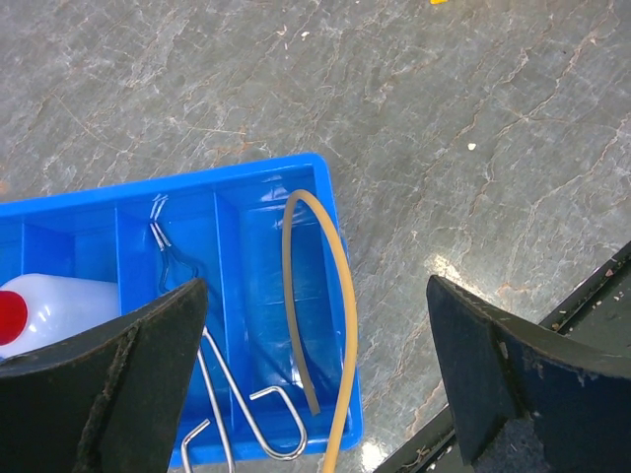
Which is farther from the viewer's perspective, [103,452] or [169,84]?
[169,84]

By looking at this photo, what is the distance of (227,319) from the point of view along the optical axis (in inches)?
11.26

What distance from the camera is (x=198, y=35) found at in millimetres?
407

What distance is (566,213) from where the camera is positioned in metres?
0.335

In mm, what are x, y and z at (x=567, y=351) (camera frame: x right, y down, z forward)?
(50, 23, 77)

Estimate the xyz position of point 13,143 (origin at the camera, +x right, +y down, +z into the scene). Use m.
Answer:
(-0.325, -0.100, 0.404)

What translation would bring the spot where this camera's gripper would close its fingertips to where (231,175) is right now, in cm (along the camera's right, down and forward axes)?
(-6.3, -6.3, 13.0)

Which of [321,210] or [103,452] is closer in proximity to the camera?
[103,452]

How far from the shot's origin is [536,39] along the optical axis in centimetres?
36.9

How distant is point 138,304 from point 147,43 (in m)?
0.283

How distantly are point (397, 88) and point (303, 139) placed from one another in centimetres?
10.4

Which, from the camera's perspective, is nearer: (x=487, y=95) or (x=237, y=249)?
(x=237, y=249)

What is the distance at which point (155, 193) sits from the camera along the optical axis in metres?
0.286

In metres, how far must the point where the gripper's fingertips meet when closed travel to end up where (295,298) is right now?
0.194

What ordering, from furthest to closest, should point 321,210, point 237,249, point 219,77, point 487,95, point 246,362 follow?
point 219,77 > point 487,95 > point 237,249 > point 246,362 > point 321,210

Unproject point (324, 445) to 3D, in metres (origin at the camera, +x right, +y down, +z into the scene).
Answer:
(0.002, 0.129, 0.239)

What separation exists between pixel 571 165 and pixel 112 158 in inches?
17.23

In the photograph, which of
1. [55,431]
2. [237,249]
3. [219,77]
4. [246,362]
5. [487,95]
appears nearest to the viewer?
[55,431]

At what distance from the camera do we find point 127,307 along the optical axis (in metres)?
0.300

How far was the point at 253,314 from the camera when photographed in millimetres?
339

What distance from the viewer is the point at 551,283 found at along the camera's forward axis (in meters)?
0.325

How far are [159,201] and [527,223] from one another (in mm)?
311

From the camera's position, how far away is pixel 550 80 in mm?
360

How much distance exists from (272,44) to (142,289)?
0.892ft

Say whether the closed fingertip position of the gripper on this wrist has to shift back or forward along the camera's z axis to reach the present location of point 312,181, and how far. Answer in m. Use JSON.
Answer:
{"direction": "forward", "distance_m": 0.140}

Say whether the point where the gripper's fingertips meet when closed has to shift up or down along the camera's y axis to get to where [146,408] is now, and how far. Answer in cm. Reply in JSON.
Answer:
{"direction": "down", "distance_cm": 2.5}

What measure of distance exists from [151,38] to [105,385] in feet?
1.430
